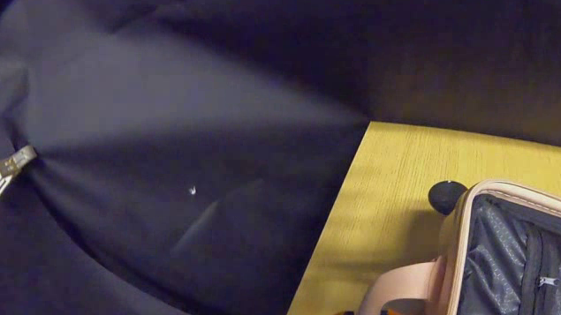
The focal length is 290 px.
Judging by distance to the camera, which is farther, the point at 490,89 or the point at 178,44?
the point at 178,44

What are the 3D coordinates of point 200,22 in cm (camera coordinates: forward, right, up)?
(28.0, -10.3, 16.9)

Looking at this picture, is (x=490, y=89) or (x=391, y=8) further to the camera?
(x=490, y=89)

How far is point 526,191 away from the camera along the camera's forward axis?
0.527ft

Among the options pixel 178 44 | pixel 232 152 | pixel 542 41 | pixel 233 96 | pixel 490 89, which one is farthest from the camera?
pixel 232 152

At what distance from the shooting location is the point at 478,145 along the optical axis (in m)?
0.342

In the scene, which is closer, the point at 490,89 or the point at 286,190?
the point at 490,89

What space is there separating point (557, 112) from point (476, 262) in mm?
252

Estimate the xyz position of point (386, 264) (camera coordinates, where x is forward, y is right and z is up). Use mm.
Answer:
(272, 108, -130)

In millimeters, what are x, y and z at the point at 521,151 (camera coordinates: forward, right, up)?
(305, 340, 21)

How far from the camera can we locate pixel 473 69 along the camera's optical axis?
23.6cm

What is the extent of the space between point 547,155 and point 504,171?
9.0 centimetres

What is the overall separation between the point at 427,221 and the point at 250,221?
0.273 metres

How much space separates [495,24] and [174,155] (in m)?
0.405

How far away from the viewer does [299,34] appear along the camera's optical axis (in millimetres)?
281

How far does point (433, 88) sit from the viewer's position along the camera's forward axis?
299mm

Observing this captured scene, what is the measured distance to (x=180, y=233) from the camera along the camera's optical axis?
1.419ft

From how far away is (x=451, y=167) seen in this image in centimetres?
33.3

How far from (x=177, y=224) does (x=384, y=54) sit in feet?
1.290

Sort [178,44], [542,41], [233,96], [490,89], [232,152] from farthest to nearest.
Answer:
1. [232,152]
2. [233,96]
3. [178,44]
4. [490,89]
5. [542,41]

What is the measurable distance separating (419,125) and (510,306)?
33.5cm

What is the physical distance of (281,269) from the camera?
404 mm

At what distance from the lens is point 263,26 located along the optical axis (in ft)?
0.908
